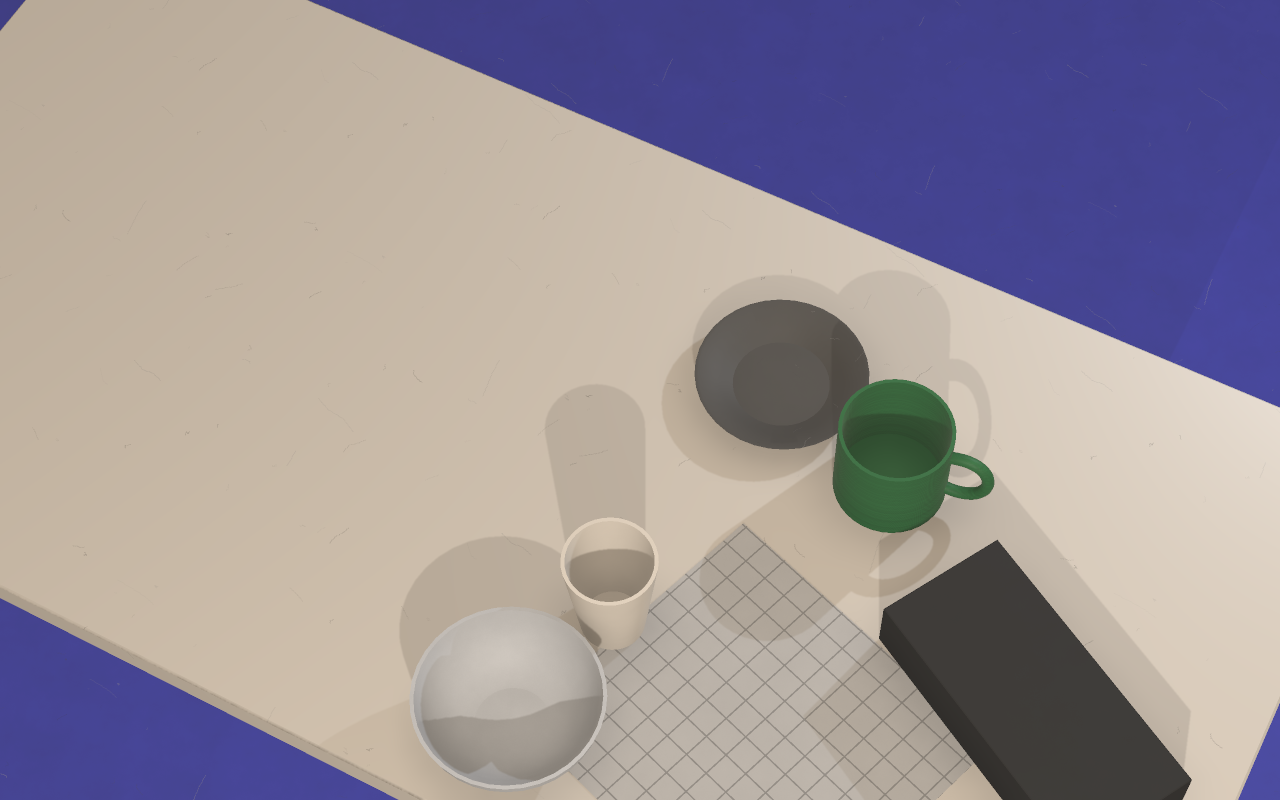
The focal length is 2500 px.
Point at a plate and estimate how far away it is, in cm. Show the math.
Location: (779, 373)
Edges: (712, 329), (840, 412)
Size in pixels = √((840 - 712)² + (412 - 329)²) = 153 px
Physical size ≈ 12.8 cm
Depth = focal length · physical size / size in pixels = 2500 · 12.8 / 153 = 209.2 cm
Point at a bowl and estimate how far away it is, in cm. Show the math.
Location: (508, 699)
Edges: (410, 699), (606, 699)
Size in pixels = 606 - 410 = 196 px
Physical size ≈ 14.7 cm
Depth = focal length · physical size / size in pixels = 2500 · 14.7 / 196 = 187.5 cm
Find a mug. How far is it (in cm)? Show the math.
Location: (899, 457)
Edges: (868, 385), (929, 519)
Size in pixels = √((929 - 868)² + (519 - 385)²) = 147 px
Physical size ≈ 11.7 cm
Depth = focal length · physical size / size in pixels = 2500 · 11.7 / 147 = 199.0 cm
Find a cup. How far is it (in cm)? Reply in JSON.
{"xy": [610, 576], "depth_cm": 195.0}
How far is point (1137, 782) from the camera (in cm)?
182.8
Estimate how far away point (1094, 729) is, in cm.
184.9
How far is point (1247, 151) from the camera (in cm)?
318.0
